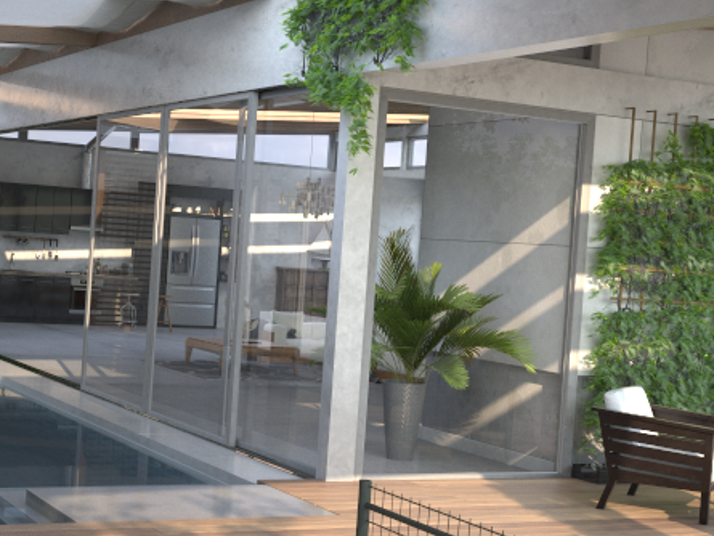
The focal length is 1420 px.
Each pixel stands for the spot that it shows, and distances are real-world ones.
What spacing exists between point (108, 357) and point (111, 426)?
65.2 inches

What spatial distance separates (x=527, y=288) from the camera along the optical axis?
10.2 meters

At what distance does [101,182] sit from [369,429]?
5261 mm

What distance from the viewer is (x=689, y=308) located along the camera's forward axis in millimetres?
10760

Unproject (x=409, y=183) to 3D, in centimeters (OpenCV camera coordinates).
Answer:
(36, -57, 973)

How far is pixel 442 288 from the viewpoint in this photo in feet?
32.4

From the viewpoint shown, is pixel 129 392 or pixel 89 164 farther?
pixel 89 164

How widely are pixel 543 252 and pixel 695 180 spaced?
4.41 ft

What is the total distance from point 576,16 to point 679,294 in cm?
384

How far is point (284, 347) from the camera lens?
10306mm

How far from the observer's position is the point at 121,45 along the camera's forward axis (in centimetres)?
1349

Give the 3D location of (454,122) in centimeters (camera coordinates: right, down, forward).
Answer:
(67, -100, 988)

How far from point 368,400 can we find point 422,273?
951 mm

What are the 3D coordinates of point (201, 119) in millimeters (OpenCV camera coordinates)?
(-1285, -1223, 11694)

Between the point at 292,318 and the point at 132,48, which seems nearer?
the point at 292,318

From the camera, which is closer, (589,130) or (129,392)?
(589,130)

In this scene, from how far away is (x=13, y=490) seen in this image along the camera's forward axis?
8785mm

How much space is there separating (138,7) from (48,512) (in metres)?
6.03

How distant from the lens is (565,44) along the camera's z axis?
7568 mm

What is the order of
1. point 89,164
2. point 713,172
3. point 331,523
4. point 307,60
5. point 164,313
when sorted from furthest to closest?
point 89,164 → point 164,313 → point 713,172 → point 307,60 → point 331,523

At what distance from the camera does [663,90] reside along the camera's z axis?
10.7 meters

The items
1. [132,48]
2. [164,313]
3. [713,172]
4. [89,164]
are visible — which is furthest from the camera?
[89,164]

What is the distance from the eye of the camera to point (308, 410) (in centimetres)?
992
